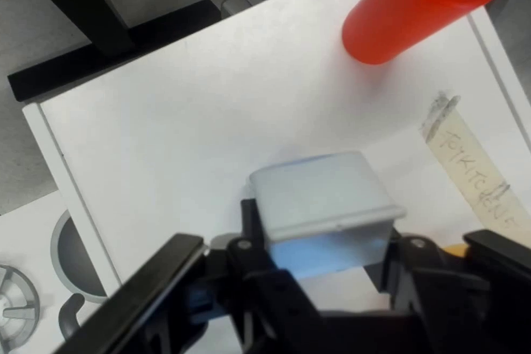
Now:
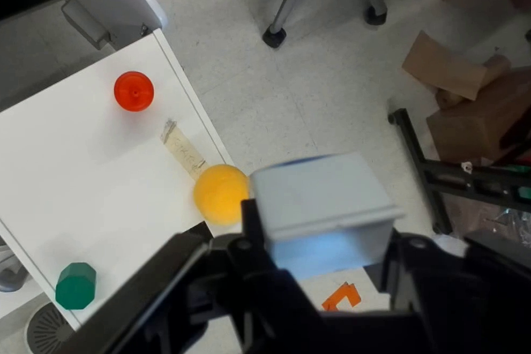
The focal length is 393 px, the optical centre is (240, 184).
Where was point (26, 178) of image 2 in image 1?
[163, 181]
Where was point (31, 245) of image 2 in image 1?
hidden
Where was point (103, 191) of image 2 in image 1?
hidden
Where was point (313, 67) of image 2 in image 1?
hidden
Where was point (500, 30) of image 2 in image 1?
out of view
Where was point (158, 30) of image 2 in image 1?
out of view
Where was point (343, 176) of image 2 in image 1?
moved
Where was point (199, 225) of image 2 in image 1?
hidden
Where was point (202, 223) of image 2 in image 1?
hidden
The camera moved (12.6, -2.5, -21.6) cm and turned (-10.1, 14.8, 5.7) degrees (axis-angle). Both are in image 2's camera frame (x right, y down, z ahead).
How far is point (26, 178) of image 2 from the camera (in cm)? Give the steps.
Match in image 1: (163, 181)
Lens distortion: small
Corrected for the turn = (163, 181) rotated by (10.1, -14.8, -5.7) degrees = (43, 121)
Parallax in y = 121 - 178 = -57 px
Pixels from centre = 121 - 184 = -63 px
Depth = (focal length * move down - pixels from centre * move ahead) / parallax = (393 * (-2.5) - (-63) * (-21.6)) / (-57) = (-982.5 - 1360.8) / (-57) = -2343.3 / (-57) = 41.1 cm
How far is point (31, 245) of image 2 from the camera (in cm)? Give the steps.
Match in image 1: hidden, so can't triangulate
Depth by eye ~ 42.4 cm
